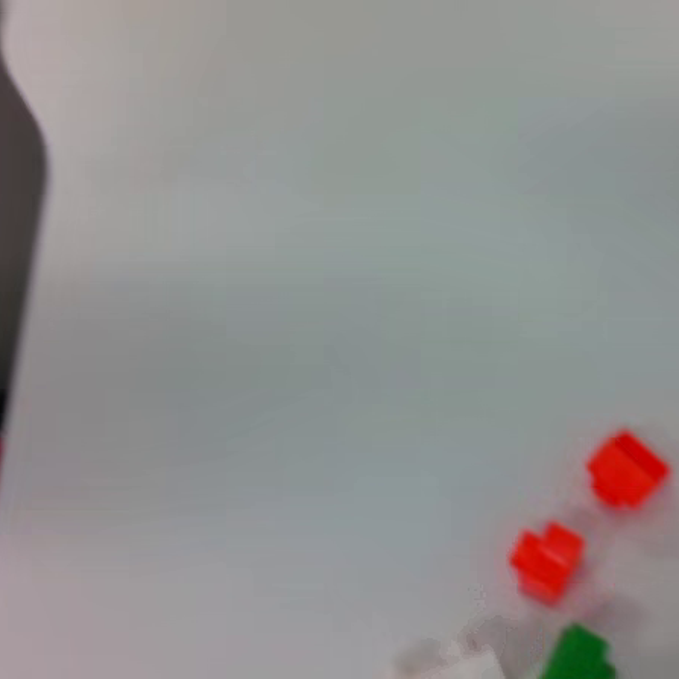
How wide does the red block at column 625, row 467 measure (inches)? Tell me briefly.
About 0.6 inches across.
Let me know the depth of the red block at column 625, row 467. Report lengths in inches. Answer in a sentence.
The red block at column 625, row 467 sits about 8.7 inches away.
